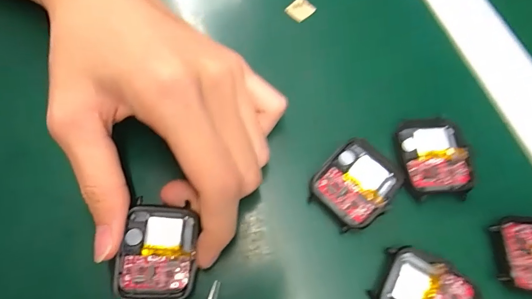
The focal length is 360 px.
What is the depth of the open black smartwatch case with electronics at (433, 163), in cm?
20.0
